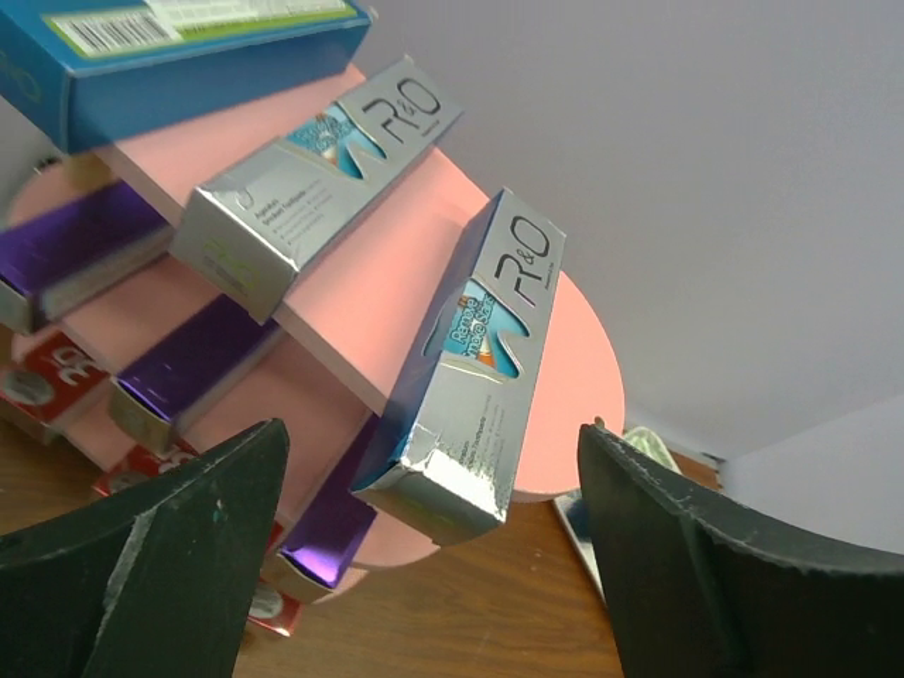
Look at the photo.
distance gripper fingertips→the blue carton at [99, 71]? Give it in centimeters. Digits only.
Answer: 18.0
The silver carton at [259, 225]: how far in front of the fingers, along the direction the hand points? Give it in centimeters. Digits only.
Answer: 8.6
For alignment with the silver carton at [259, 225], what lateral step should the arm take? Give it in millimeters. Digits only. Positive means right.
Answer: -65
